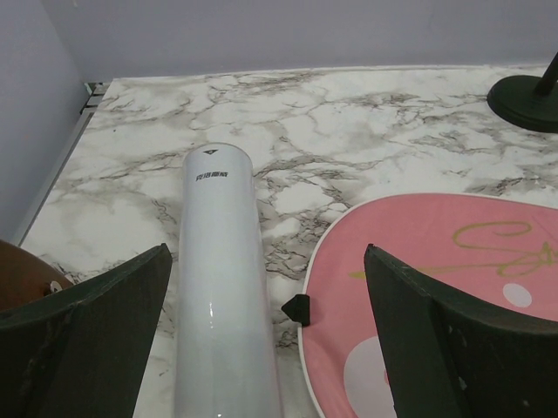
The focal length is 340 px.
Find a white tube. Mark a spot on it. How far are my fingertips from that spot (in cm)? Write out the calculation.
Where the fingertips would meet: pixel (266, 256), depth ~ 14.9 cm
White tube: pixel (225, 360), depth ~ 19.7 cm
Forward = object depth - fingertip depth = 19.7 - 14.9 = 4.8 cm
Right of the fingertips ~ -2.6 cm
Down from the fingertips ~ 6.7 cm
Total distance = sqrt(forward**2 + right**2 + down**2) = sqrt(4.8**2 + (-2.6)**2 + 6.7**2) = 8.6 cm
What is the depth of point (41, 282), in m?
0.236
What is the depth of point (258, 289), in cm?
23.9
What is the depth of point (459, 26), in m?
0.483
